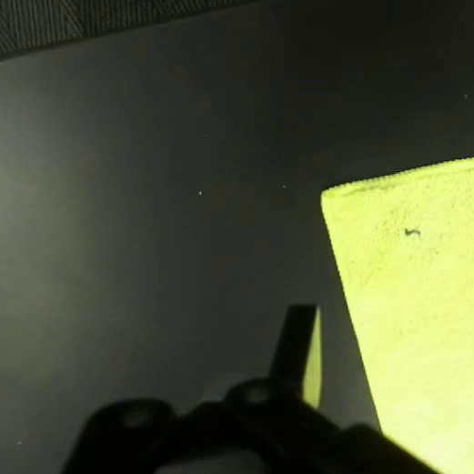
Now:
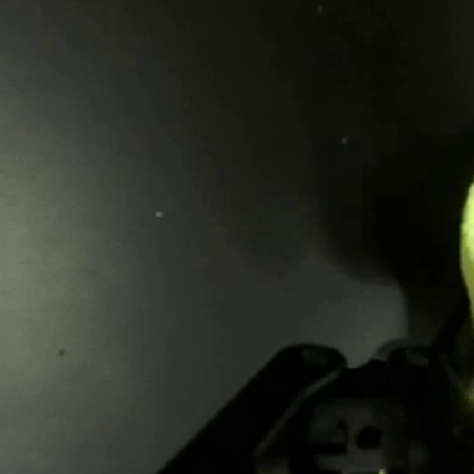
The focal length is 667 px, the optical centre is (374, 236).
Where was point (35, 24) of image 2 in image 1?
[256, 93]
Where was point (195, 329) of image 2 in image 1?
[295, 229]
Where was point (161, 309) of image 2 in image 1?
[282, 218]
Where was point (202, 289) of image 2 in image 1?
[302, 210]
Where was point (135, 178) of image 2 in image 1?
[282, 158]
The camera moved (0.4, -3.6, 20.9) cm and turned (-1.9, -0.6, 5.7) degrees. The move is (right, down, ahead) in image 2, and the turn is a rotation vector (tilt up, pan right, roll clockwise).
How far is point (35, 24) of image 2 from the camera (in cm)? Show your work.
In image 1: (256, 93)
Lens distortion: small
With the camera's turn undone = (256, 93) rotated by (1.9, 0.6, -5.7) degrees = (248, 82)
Parallax in x = 248 − 35 = 213 px
Pixels from centre = 248 − 374 = -126 px
Depth = (focal length × move right − pixels from centre × move ahead) / parallax = (667 × 0.4 − (-126) × 20.9) / 213 = (266.8 − (-2633.4)) / 213 = 2900.2 / 213 = 13.6 cm
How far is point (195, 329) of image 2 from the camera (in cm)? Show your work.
In image 1: (295, 229)
Lens distortion: small
With the camera's turn undone = (295, 229) rotated by (1.9, 0.6, -5.7) degrees = (301, 214)
Parallax in y = 214 − 329 = -115 px
Pixels from centre = 214 − 236 = -22 px
Depth = (focal length × move down − pixels from centre × move ahead) / parallax = (667 × (-3.6) − (-22) × 20.9) / (-115) = (-2401.2 − (-459.8)) / (-115) = -1941.4 / (-115) = 16.9 cm
